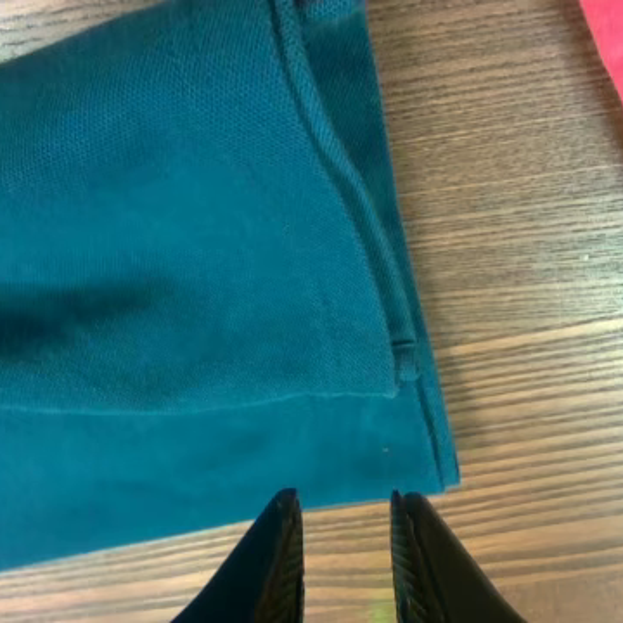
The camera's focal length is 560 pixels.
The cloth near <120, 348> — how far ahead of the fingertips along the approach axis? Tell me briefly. About 8.5 cm.
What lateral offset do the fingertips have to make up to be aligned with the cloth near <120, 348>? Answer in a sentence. It comes to 7.7 cm to the left.
